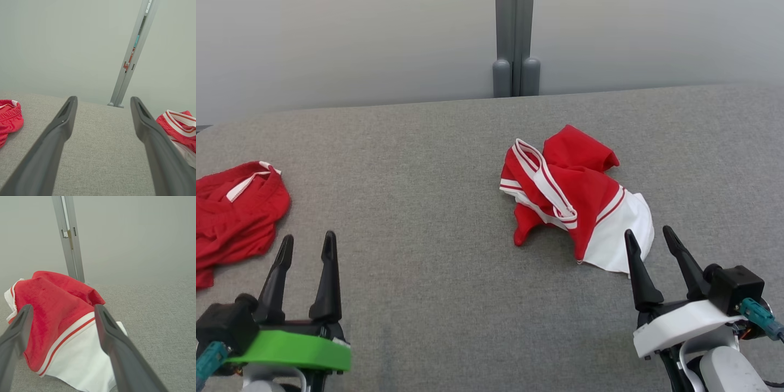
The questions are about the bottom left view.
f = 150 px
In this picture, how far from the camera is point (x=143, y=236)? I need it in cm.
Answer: 67.4 cm
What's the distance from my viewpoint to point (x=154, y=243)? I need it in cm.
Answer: 69.0 cm
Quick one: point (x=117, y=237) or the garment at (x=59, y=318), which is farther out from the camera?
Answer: point (x=117, y=237)
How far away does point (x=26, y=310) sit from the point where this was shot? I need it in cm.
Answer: 9.0 cm
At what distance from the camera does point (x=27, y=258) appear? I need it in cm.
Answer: 69.4 cm
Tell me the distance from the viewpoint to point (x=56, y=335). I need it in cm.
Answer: 19.1 cm
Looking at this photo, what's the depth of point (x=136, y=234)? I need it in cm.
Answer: 66.9 cm
